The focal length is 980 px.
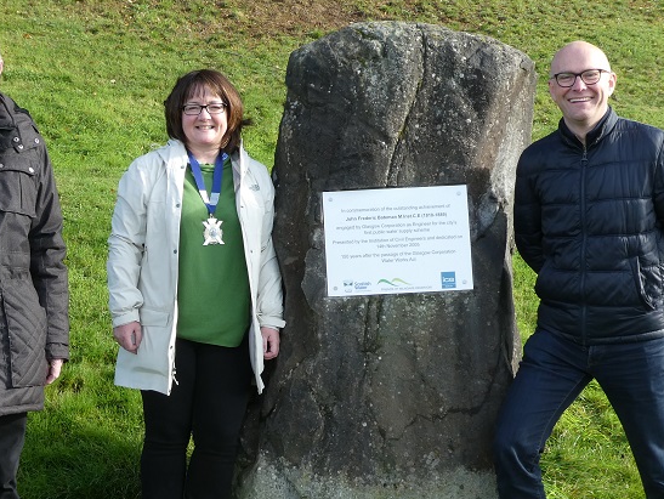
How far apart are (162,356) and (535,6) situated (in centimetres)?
1310

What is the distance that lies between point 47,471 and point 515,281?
3901 mm

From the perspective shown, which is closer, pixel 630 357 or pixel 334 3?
pixel 630 357

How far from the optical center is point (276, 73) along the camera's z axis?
12416mm

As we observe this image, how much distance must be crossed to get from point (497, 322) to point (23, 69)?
8721mm

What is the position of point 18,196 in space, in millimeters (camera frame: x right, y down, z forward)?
(-1123, -191, 3457)

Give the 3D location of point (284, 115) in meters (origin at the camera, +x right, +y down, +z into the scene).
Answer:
(-0.20, -0.55, 4.06)

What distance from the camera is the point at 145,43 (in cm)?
1280

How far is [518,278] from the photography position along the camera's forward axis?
7.20 m

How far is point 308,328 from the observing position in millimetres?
4013

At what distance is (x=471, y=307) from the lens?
4011 millimetres

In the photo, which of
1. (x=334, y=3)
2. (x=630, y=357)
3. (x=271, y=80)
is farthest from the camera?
(x=334, y=3)

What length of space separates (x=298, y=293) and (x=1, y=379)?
124cm

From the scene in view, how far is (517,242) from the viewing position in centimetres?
406

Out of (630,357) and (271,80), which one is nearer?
(630,357)

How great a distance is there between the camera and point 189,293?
12.4 ft

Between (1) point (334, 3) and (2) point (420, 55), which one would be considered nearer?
(2) point (420, 55)

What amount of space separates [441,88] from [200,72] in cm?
96

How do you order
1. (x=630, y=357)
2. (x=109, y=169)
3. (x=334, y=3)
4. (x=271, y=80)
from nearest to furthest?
(x=630, y=357), (x=109, y=169), (x=271, y=80), (x=334, y=3)

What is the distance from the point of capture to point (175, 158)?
3802 millimetres

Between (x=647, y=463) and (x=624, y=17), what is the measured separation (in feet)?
43.3

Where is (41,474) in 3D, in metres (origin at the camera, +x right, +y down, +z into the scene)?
(-1.36, 1.06, 4.54)

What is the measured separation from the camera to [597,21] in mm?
15407
